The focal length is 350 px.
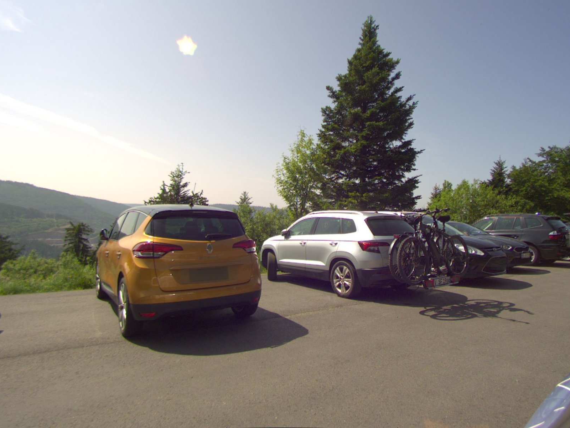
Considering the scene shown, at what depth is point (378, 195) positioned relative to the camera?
1590cm

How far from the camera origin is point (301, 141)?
12346 mm

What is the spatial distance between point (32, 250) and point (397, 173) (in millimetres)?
50357

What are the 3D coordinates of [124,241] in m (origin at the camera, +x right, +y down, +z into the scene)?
(-2.19, 0.37, 4.84)

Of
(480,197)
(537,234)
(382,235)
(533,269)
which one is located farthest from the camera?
(480,197)

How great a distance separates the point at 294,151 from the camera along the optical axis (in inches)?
511

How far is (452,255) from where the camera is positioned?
625 centimetres

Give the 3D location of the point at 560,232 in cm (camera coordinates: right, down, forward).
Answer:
(839, 54, 1078)

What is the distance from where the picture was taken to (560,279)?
8411mm

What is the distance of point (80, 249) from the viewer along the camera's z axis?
8.50 m

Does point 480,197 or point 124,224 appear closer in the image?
point 124,224

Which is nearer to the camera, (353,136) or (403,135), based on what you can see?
(353,136)

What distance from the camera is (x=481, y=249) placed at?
8023mm

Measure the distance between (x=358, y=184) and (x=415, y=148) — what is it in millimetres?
4040

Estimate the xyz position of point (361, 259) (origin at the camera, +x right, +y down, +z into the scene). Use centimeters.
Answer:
(134, 76, 622)

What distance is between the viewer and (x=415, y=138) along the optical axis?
724 inches

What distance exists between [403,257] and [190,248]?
3405 millimetres

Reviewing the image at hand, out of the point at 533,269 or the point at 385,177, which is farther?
the point at 385,177

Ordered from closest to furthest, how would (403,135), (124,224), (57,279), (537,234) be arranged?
(124,224)
(57,279)
(537,234)
(403,135)

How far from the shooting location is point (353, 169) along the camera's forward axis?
1736 cm

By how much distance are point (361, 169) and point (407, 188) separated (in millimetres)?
2698

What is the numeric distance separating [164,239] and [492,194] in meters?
35.3

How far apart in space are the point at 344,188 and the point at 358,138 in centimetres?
247
